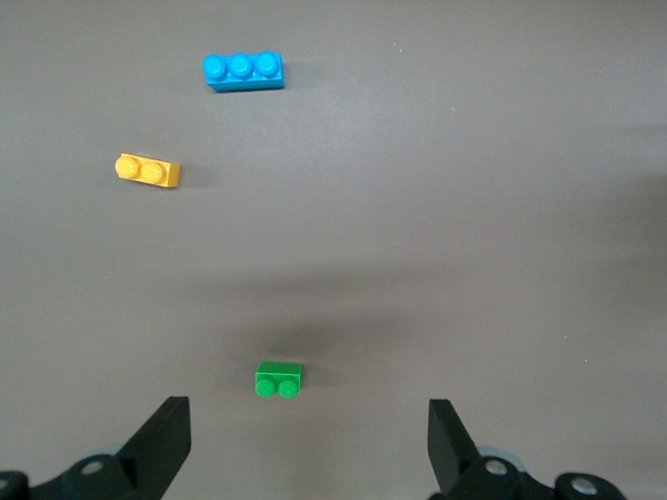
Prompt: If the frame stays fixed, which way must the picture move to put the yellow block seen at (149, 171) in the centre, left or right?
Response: Right.

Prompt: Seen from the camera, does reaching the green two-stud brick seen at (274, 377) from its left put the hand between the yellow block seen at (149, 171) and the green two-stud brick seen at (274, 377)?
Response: Yes.

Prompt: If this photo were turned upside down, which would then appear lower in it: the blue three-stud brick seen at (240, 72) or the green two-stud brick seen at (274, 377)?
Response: The blue three-stud brick.

